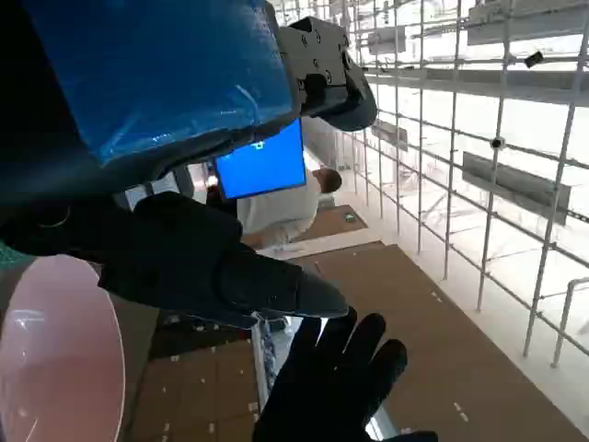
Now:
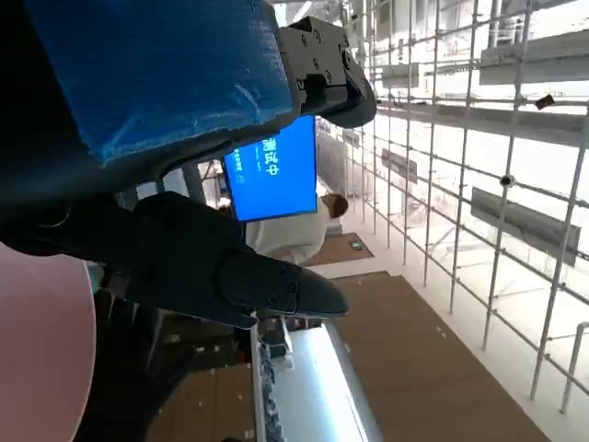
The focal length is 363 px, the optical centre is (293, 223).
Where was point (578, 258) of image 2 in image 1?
[568, 217]
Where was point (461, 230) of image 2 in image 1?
[453, 196]
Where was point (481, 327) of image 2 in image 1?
[475, 290]
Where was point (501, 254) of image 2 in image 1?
[493, 218]
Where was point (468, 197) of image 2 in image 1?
[459, 162]
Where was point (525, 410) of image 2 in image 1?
[518, 366]
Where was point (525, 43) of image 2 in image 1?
out of view
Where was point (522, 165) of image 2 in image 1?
[512, 126]
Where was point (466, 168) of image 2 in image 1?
[456, 133]
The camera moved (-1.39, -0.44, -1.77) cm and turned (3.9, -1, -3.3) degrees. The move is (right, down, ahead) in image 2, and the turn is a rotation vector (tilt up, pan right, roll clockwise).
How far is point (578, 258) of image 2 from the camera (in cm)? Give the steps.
Match in image 1: (568, 217)
Lens distortion: small
Without the rotation = (568, 217) rotated by (-3.9, 1, 3.3) degrees = (578, 258)
Shift in x = 578 − 578 = 0 px, too small to triangulate
Depth by eye ≈ 232.9 cm
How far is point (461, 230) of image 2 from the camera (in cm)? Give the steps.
Match in image 1: (453, 196)
Lens distortion: small
Without the rotation = (453, 196) rotated by (-3.9, 1, 3.3) degrees = (461, 230)
Shift in x = 461 − 461 = 0 px, too small to triangulate
Depth by eye ≈ 349.7 cm
